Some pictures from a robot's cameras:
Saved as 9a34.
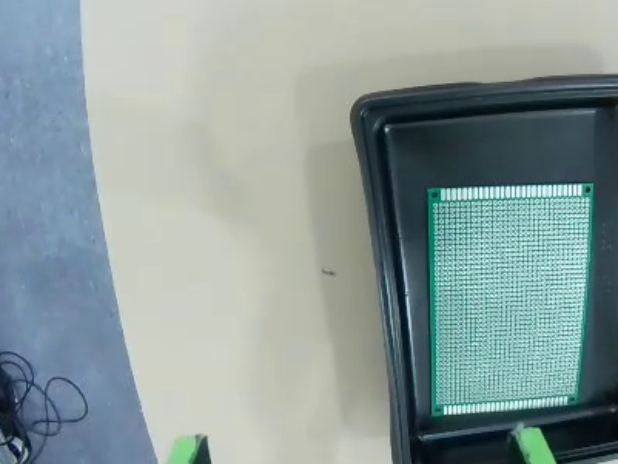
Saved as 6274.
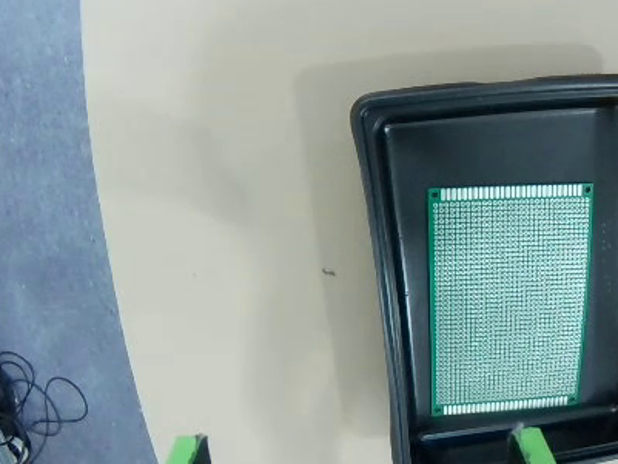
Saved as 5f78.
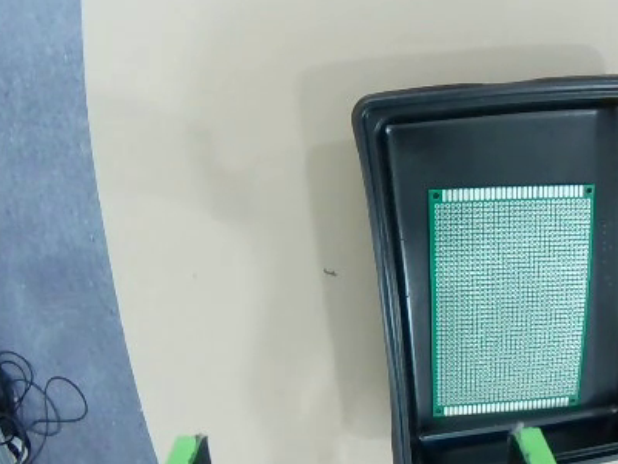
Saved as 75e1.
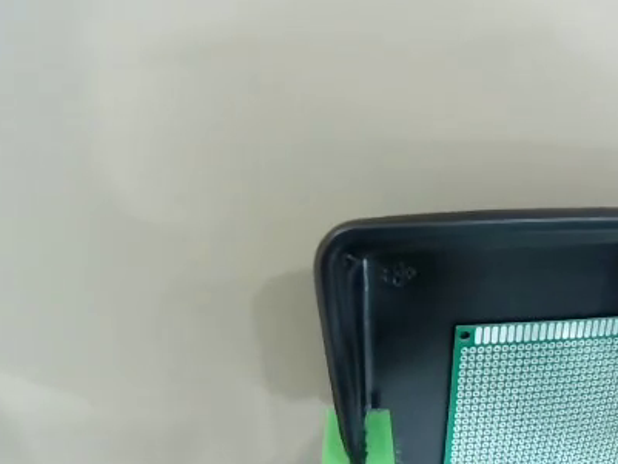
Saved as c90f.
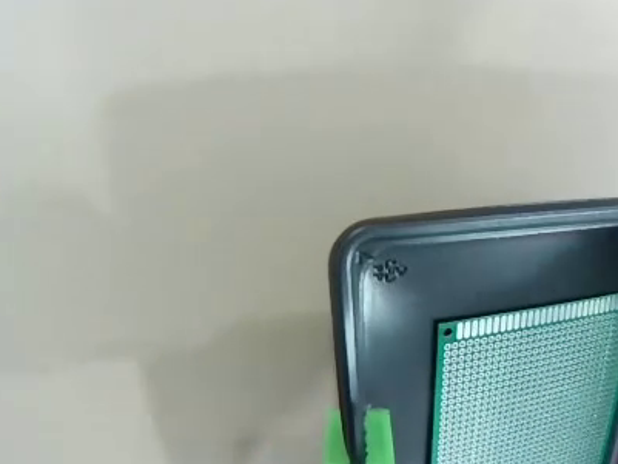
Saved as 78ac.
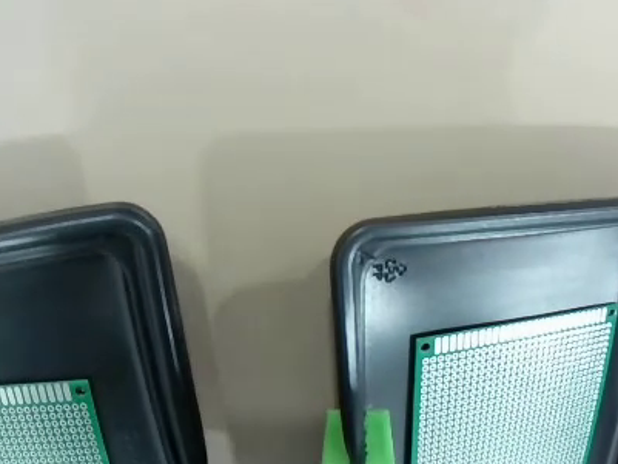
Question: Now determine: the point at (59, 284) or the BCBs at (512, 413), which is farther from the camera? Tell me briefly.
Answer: Looks like the BCBs at (512, 413).

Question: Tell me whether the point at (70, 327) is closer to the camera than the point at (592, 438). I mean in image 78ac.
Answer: Yes.

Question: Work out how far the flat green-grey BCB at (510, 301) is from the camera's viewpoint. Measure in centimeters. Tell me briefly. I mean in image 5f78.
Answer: 25.4 centimeters, roughly.

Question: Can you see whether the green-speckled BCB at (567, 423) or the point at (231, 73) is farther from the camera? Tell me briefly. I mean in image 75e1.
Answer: Looks like the green-speckled BCB at (567, 423).

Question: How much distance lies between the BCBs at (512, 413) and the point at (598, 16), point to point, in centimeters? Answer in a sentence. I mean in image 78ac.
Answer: My estimate is 13.6 centimeters.

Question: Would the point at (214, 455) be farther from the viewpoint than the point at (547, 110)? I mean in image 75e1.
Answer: Yes.

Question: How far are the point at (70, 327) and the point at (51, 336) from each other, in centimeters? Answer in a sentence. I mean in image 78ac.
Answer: It's about 0.6 centimeters.

